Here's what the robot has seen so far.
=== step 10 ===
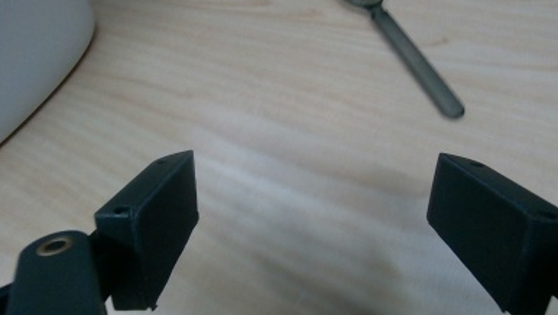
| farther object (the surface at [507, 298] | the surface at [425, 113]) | The surface at [425, 113]. |
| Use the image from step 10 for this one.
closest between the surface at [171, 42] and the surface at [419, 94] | The surface at [419, 94]. |
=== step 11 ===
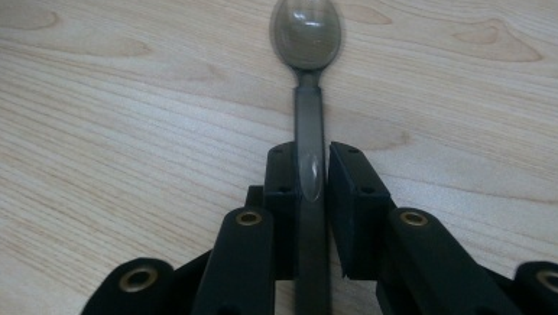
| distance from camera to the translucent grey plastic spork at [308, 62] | 12.8 centimetres. |
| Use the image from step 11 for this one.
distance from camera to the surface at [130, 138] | 12.3 centimetres. |
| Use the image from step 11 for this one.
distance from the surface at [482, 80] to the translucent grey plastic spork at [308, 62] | 7.5 centimetres. |
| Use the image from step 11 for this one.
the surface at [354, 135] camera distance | 12.2 centimetres. |
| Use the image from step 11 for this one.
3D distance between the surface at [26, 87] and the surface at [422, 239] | 16.1 centimetres. |
